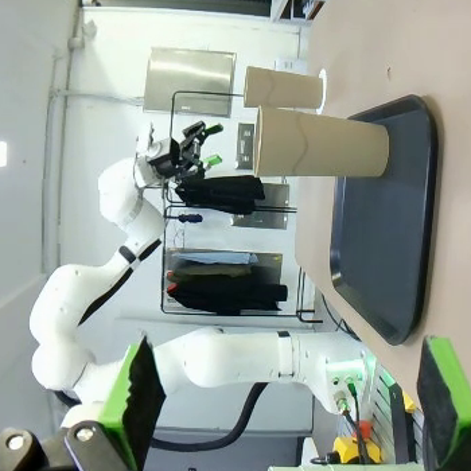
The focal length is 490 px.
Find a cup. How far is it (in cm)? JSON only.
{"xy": [298, 143], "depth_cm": 54.9}
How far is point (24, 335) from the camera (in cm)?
343.1
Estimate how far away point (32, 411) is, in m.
3.488
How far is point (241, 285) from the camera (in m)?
4.222
